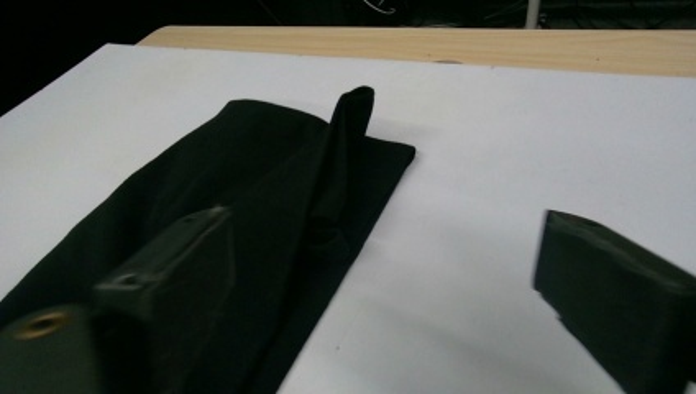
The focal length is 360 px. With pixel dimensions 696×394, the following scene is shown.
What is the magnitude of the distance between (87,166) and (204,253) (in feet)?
1.180

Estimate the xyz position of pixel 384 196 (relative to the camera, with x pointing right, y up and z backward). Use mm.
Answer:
(23, 0, -224)

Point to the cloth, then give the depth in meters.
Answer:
(248,197), 0.218 meters

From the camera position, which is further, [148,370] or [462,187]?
[462,187]

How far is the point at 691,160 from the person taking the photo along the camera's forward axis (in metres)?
0.186

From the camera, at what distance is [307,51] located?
431 mm

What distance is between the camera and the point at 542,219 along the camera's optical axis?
0.191 meters

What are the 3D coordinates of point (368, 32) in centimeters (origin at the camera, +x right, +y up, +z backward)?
(2.5, 19.6, -42.3)

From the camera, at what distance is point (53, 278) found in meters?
0.228

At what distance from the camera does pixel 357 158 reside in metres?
0.245

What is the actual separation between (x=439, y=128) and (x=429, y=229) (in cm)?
8.6

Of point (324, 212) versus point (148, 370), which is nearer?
point (148, 370)

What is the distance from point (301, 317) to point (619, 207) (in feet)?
0.569

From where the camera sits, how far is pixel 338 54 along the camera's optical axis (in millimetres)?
406

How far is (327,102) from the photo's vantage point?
1.023ft

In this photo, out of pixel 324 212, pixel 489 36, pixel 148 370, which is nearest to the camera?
pixel 148 370

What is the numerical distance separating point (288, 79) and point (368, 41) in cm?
11.5

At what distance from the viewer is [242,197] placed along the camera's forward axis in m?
0.227
